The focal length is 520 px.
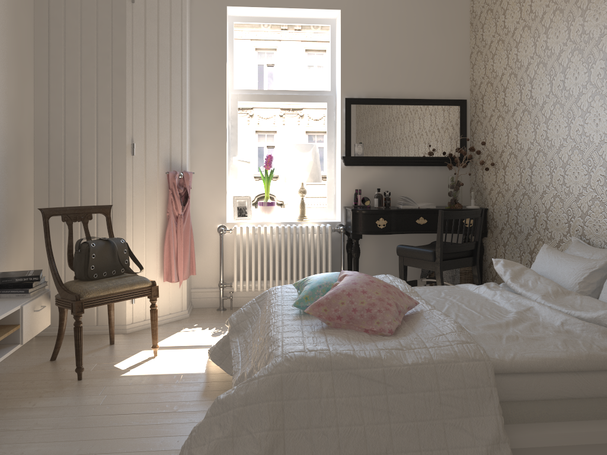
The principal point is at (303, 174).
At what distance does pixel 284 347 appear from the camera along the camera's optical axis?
5.78ft

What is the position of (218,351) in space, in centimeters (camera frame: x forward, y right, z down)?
(270, -44, 91)

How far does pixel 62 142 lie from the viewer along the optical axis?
356cm

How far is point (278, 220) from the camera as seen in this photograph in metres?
4.49

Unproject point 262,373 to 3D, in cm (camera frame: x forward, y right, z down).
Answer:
(165, -13, 63)

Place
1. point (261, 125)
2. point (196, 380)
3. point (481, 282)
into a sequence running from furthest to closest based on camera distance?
point (261, 125)
point (481, 282)
point (196, 380)

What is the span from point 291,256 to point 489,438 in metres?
2.88

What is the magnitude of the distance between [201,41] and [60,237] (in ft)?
6.17

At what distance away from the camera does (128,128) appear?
11.9 feet

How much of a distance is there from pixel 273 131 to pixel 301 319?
8.74ft

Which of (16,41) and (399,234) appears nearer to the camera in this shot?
(16,41)

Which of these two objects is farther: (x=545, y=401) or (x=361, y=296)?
(x=361, y=296)

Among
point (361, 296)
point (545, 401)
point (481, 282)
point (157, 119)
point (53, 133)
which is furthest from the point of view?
point (481, 282)

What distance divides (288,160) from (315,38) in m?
1.16

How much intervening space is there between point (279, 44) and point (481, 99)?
1.79 m

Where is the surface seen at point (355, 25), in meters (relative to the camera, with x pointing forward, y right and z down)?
(4.41, 0.44, -1.26)

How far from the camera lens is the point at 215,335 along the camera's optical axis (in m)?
3.54

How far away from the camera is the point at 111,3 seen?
3594 mm

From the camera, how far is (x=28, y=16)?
3.45 metres

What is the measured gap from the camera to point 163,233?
383cm

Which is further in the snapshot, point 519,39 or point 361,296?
point 519,39

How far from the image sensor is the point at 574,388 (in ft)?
5.71

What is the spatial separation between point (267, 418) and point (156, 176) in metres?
2.53
